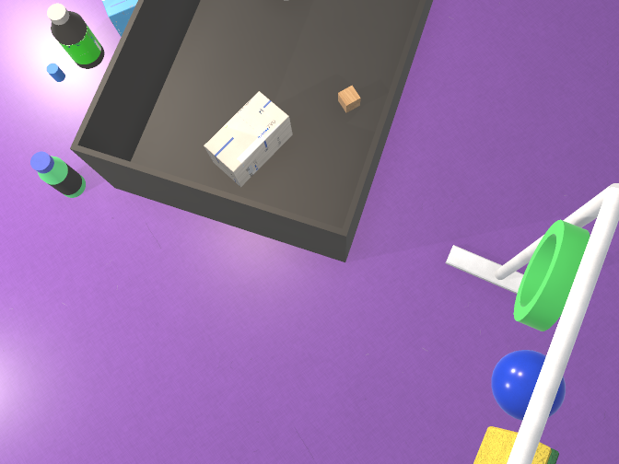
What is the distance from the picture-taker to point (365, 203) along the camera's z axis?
95.1 cm

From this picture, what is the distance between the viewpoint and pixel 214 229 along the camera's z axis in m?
0.961

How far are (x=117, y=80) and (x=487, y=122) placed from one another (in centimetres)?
58.4

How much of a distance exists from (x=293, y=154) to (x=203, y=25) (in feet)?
0.963

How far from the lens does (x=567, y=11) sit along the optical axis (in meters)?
1.025

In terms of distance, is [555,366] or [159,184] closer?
[555,366]

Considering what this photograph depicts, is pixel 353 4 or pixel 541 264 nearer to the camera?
pixel 541 264

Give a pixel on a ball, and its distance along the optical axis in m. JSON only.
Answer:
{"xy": [520, 382], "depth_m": 0.507}

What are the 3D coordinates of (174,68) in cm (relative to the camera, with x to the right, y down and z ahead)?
(-23.3, -28.3, 103.4)

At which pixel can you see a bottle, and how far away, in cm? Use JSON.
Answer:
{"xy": [58, 174], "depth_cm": 90.7}

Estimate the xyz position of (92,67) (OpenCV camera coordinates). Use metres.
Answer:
(-0.379, -0.287, 1.045)

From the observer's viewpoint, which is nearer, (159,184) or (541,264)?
(541,264)

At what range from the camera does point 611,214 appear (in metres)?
0.510

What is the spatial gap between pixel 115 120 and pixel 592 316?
774 mm

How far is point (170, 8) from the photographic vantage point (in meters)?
0.966

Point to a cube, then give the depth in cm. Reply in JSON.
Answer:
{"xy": [349, 98], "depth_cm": 97.3}

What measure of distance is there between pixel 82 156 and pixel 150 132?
7.09 inches

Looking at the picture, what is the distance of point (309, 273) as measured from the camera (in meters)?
0.935

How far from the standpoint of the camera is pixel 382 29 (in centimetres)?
103.1

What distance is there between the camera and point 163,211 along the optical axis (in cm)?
97.3
